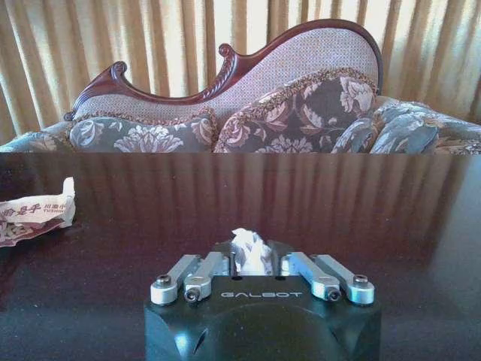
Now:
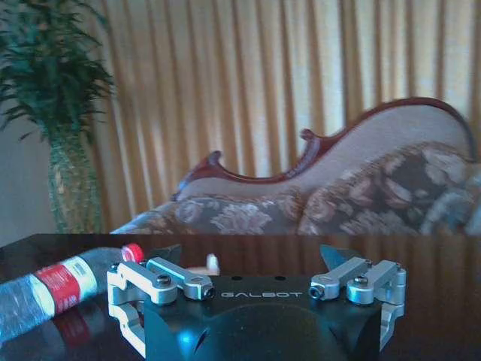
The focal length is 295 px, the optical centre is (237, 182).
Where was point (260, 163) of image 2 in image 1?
[173, 81]
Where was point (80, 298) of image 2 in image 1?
out of view
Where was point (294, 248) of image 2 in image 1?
[193, 170]
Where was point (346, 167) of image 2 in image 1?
[263, 90]
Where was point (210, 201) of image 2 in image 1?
[112, 122]
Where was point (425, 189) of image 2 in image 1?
[336, 116]
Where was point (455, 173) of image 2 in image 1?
[364, 102]
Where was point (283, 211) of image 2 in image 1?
[196, 135]
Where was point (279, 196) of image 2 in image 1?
[193, 119]
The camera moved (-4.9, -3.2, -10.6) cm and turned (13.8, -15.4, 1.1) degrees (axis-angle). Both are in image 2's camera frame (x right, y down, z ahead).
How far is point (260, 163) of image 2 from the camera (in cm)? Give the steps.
Match in image 1: (173, 81)
Lens distortion: small
Corrected for the turn = (173, 81) rotated by (-13.8, 15.4, -1.1) degrees = (254, 158)
Shift in x = 254 - 260 = -6 px, too small to triangulate
Depth by eye ~ 230.4 cm
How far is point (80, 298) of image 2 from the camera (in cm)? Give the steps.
Match in image 1: out of view, so can't triangulate
Depth by eye ~ 38.6 cm
